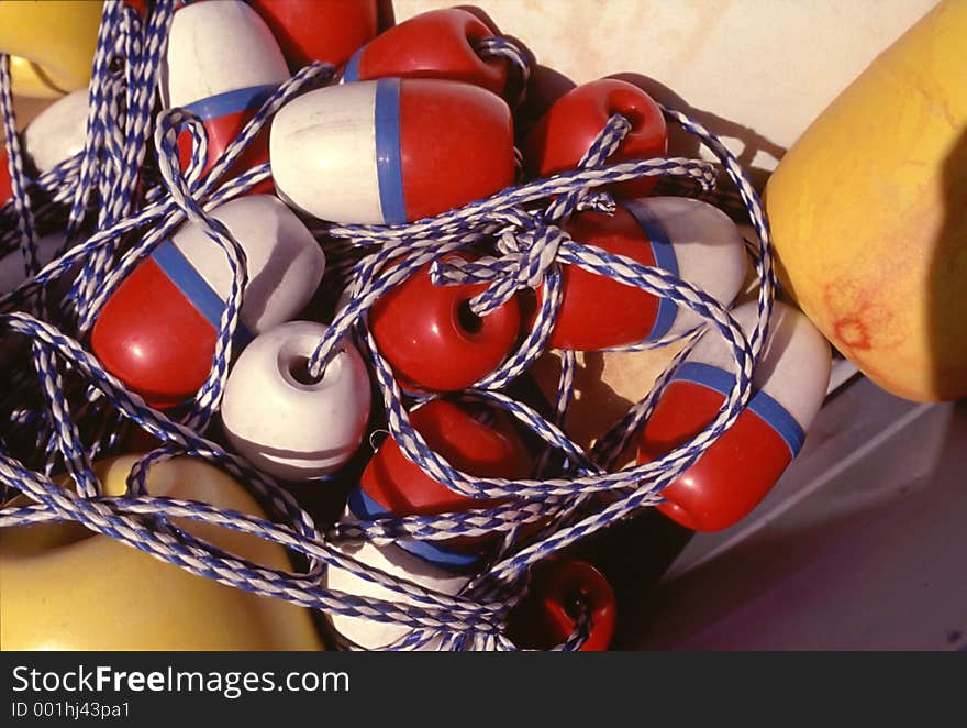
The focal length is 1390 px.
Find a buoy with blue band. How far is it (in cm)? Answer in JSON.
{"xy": [391, 149], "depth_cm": 70.9}
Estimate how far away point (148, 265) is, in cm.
72.5
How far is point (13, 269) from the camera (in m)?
0.793
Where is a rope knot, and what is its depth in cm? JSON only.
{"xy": [507, 267], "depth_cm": 71.2}
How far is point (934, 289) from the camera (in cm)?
71.8
